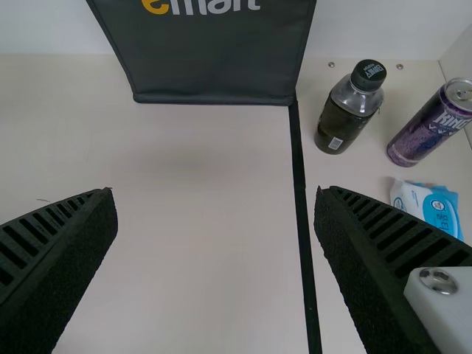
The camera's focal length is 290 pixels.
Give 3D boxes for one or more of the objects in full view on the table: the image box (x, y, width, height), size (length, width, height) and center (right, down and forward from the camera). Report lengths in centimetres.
1. plastic bottle: [315, 60, 71, 94]; [6.2, 5.4, 16.6]; [16.5, -9.0, 43.3] cm

